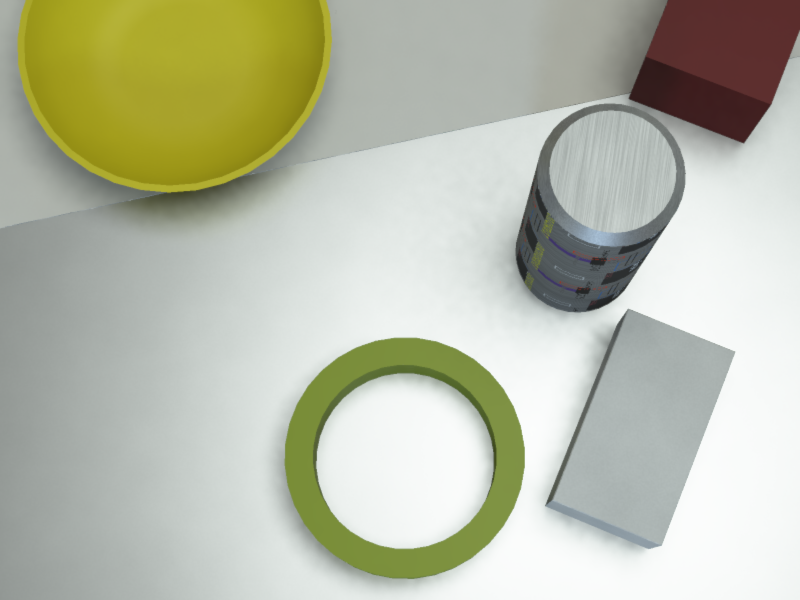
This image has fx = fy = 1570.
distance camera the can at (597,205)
Roughly 554 mm
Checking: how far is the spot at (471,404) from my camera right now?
Roughly 676 mm
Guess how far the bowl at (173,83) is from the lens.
Roughly 700 mm
